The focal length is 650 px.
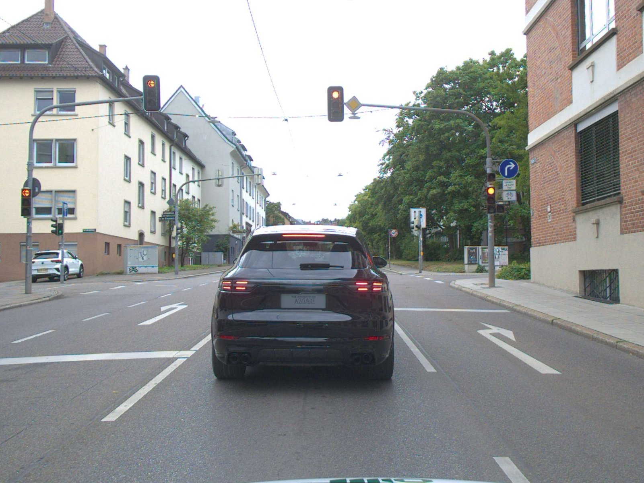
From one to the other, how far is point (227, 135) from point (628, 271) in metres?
61.3

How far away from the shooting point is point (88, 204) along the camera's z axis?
38562 millimetres

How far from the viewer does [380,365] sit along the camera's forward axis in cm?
674

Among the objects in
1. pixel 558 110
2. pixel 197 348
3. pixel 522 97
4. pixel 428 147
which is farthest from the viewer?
pixel 428 147

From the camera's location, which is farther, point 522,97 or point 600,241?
point 522,97

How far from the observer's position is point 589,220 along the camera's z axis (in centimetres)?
1619

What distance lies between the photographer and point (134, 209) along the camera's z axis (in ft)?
149

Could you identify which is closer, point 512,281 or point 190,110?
point 512,281

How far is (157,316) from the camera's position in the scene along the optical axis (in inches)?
540

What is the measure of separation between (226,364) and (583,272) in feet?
41.3

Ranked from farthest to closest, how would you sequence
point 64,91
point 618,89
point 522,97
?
point 64,91, point 522,97, point 618,89

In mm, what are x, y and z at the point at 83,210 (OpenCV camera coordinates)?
(-13916, -1711, 38538)

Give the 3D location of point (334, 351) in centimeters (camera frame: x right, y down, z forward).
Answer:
(12, 102, 635)

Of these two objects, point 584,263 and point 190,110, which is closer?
point 584,263

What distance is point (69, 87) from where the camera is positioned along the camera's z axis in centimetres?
3890

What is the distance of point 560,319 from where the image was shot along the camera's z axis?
12.2 m

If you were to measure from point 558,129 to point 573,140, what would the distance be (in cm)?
96

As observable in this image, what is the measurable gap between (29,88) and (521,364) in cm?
3786

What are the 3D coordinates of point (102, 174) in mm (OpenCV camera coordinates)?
(-13046, -3803, 39205)

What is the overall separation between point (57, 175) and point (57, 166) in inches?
20.3

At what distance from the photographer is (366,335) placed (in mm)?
6489

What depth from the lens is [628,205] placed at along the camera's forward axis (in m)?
14.1

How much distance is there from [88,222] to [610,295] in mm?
31036
